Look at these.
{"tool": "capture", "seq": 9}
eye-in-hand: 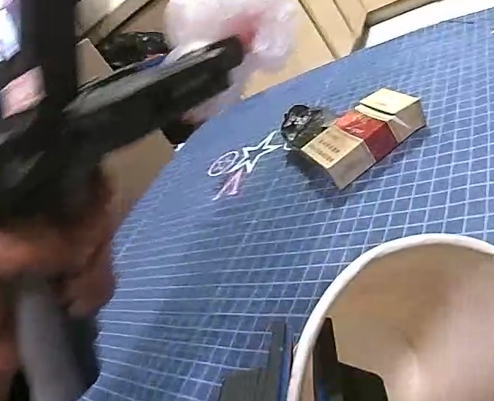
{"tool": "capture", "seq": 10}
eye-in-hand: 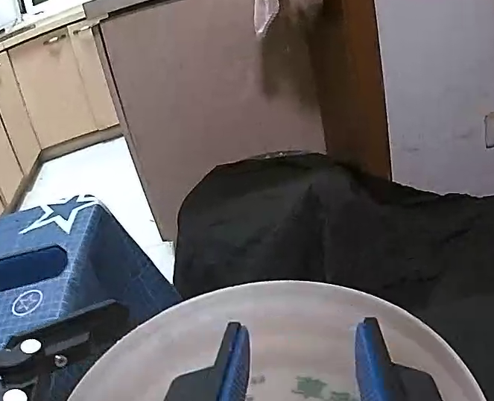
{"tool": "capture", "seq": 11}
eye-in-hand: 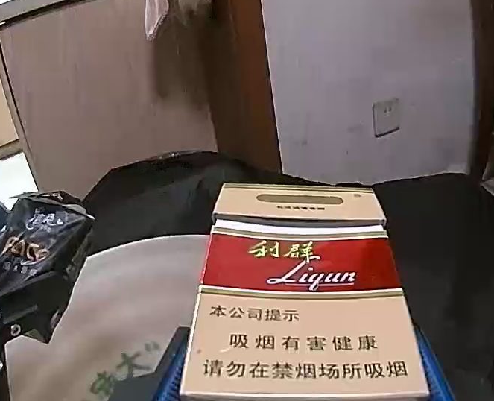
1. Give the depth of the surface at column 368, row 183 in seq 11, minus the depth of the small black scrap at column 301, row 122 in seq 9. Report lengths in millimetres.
780 millimetres.
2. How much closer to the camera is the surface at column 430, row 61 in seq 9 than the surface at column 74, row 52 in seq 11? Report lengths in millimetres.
621 millimetres.
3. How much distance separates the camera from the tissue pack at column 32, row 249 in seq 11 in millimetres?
Approx. 193 millimetres.
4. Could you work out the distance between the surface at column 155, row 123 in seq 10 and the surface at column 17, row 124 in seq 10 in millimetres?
Approx. 1572 millimetres.
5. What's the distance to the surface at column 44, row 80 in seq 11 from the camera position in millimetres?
Approx. 1034 millimetres.
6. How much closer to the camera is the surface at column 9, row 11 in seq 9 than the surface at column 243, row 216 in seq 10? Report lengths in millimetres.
736 millimetres.
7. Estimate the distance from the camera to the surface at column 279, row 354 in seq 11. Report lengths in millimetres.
Approx. 99 millimetres.
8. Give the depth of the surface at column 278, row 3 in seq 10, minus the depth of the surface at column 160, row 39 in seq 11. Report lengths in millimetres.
-217 millimetres.
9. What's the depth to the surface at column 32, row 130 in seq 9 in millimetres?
Approx. 150 millimetres.
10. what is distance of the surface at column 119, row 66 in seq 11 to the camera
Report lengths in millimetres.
Approx. 1096 millimetres.
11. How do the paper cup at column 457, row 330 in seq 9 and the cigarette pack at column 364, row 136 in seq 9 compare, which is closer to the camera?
The paper cup.
